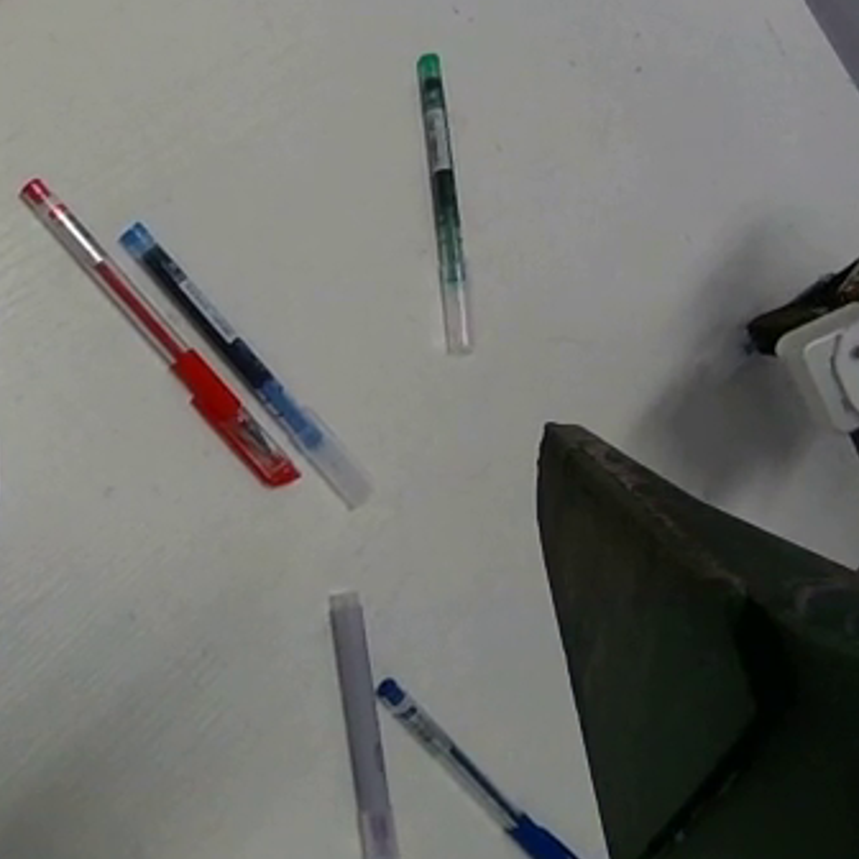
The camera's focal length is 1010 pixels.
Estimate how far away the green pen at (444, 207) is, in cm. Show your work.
True size: about 14.3 cm
Edges: (429, 54), (460, 354)
Size in the image = sqrt((460 - 429)^2 + (354 - 54)^2) = 302 px
Depth = focal length * true size / size in the image = 1010 * 14.3 / 302 = 47.8 cm
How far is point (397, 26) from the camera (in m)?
0.474
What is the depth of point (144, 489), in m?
0.365
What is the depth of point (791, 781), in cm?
7.1
